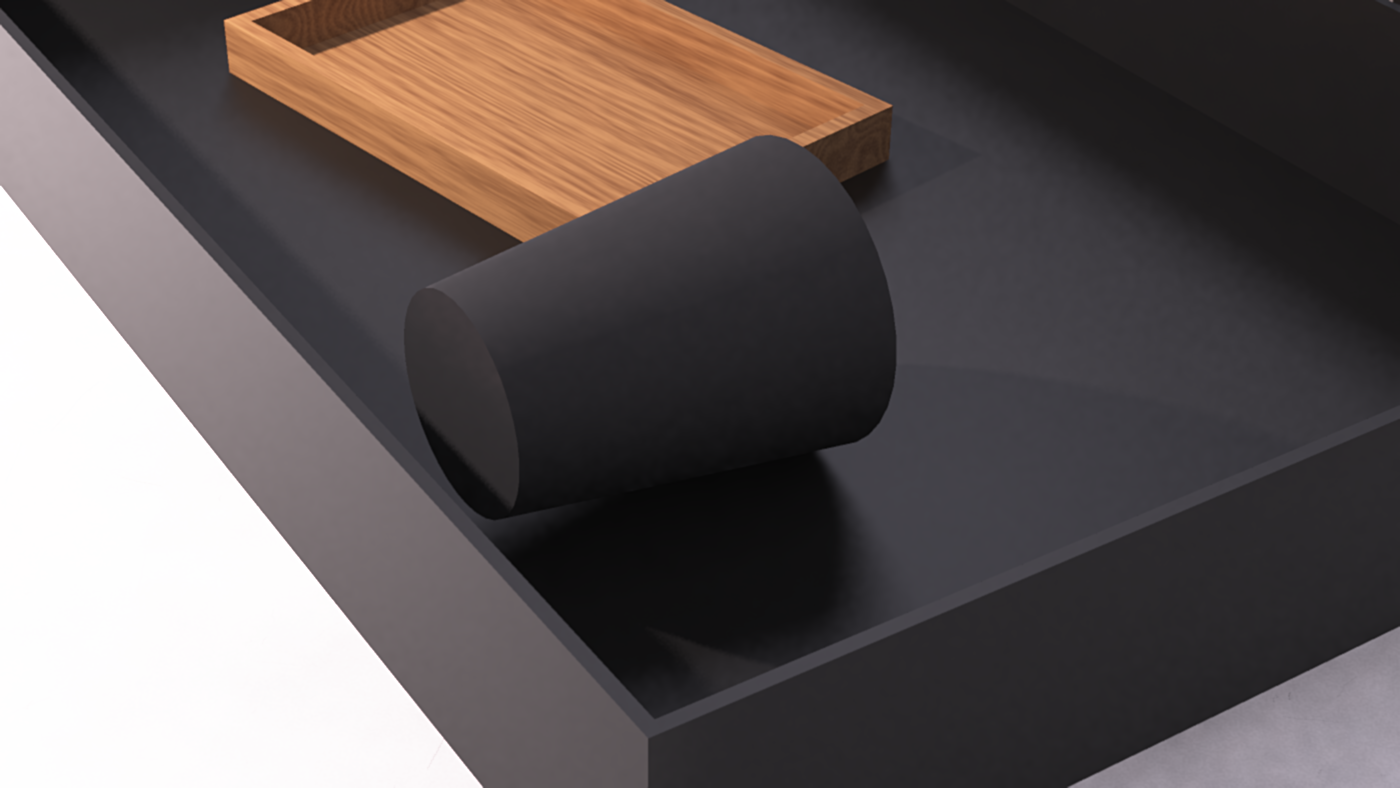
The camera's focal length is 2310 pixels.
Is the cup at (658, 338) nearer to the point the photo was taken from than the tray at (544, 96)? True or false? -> True
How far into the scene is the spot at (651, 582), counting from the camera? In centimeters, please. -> 62.2 centimetres
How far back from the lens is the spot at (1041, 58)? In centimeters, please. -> 89.3 centimetres
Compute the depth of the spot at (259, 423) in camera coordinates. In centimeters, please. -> 62.6 centimetres
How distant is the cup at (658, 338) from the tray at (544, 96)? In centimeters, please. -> 27.8 centimetres
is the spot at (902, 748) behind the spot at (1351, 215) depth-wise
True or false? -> False
